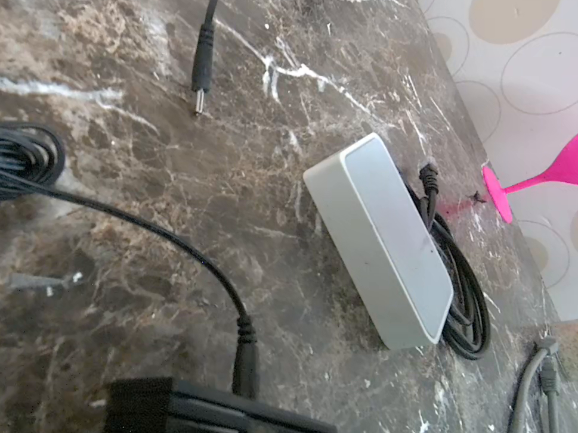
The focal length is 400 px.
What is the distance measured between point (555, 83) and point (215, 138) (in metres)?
0.665

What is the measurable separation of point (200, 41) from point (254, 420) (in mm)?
138

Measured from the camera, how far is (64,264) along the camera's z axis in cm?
10.0

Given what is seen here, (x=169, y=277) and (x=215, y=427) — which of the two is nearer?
(x=215, y=427)

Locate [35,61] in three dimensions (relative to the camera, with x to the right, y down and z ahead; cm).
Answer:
(-8.0, -4.7, 11.2)

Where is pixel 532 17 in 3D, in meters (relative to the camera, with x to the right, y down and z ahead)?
(0.331, -0.267, 0.702)

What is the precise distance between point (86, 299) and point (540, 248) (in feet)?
2.428

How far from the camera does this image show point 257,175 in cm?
19.3

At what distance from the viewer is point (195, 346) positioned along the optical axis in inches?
5.10

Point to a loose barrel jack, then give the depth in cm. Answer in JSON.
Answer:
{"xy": [201, 71], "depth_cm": 16.6}

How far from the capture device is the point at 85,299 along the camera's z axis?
102 mm

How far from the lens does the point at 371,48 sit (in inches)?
16.37

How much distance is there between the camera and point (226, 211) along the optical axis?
0.544ft

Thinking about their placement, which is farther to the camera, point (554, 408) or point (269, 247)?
point (554, 408)

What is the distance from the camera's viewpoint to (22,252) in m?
0.091

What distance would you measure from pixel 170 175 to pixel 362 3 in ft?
1.214

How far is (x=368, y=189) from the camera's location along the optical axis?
229 mm

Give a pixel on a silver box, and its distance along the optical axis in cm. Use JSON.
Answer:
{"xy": [374, 237], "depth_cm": 21.9}

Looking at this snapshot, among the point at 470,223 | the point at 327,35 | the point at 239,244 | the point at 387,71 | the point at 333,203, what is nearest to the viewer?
the point at 239,244
